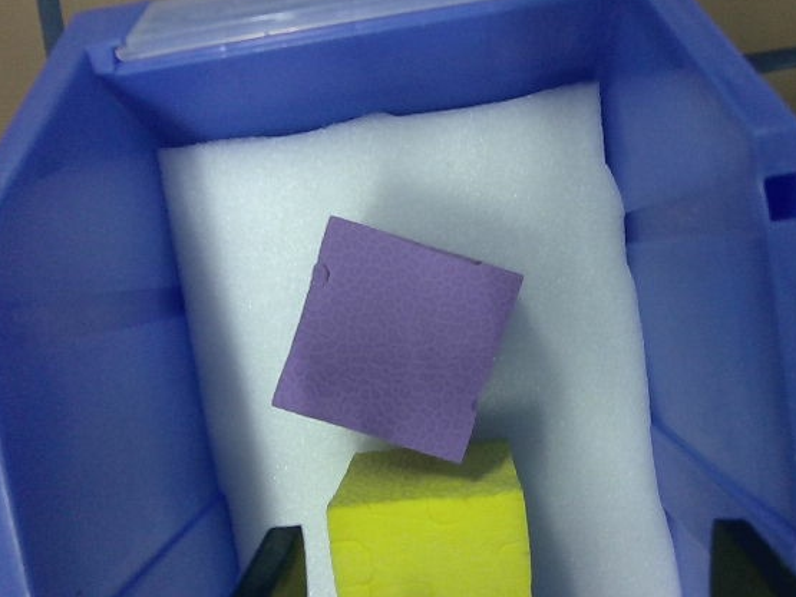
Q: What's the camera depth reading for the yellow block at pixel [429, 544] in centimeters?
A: 20.3
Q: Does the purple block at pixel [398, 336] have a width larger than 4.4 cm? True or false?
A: true
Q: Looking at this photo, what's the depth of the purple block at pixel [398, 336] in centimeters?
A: 20.3
